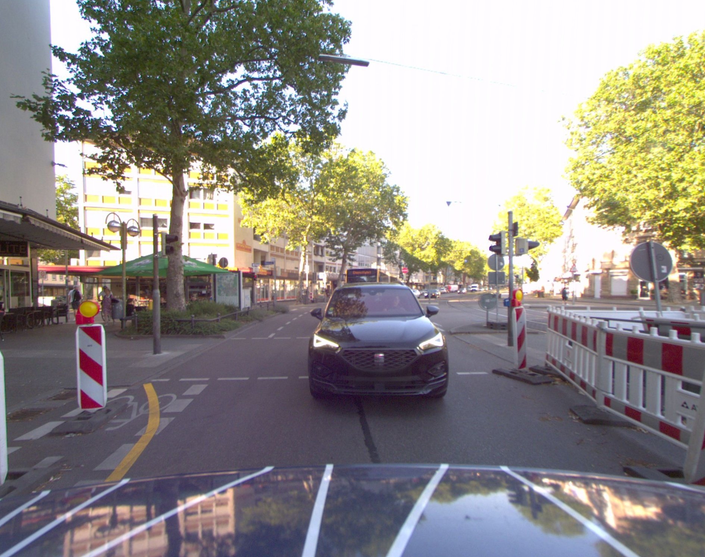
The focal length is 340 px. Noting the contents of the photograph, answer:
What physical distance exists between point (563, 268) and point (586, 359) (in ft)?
285

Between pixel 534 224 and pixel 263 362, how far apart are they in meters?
58.1

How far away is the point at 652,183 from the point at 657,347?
30.1 m

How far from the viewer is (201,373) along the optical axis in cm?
670

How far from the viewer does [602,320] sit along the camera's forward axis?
237 inches

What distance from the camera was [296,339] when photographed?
35.8ft

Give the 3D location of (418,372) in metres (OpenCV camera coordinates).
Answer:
(0.73, 1.08, 3.88)

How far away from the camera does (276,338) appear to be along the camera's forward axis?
11.1 meters

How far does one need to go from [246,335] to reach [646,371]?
10701 mm

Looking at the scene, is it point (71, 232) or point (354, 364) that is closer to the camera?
point (354, 364)

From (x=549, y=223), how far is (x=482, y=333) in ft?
162

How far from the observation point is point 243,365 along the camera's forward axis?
7.39 metres

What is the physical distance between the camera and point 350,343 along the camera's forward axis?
165 inches

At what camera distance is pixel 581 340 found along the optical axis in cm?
447

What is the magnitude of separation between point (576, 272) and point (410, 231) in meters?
47.4

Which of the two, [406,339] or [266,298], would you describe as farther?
[266,298]

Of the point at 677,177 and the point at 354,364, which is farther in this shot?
the point at 677,177

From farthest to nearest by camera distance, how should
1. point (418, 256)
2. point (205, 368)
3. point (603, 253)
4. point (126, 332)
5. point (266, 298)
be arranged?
point (418, 256)
point (603, 253)
point (266, 298)
point (126, 332)
point (205, 368)

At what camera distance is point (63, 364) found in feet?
11.5

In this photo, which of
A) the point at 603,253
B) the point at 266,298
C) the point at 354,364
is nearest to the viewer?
the point at 354,364

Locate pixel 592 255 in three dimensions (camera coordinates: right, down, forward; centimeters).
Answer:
(3062, -280, 4647)

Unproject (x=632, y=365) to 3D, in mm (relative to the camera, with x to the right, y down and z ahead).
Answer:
(2696, 856, 3473)

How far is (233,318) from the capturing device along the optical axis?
1326 cm
